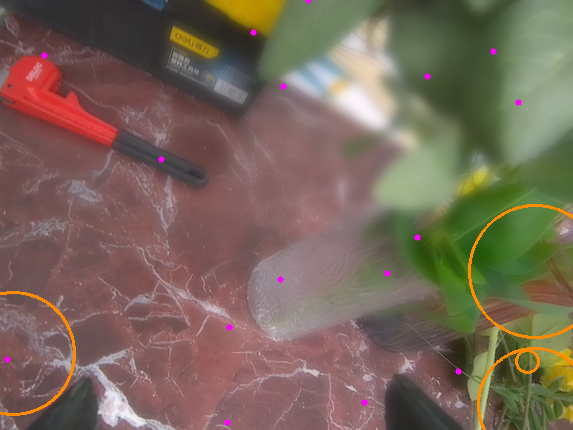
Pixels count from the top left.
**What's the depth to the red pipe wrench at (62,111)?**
Its depth is about 29.1 cm.

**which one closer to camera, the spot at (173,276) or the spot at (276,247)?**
the spot at (173,276)

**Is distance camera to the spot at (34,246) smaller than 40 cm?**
yes

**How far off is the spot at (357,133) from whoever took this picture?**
Somewhere near 58.0 cm.

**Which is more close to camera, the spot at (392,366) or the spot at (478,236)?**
The spot at (478,236), I think.

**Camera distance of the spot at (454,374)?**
Close to 47.7 cm.

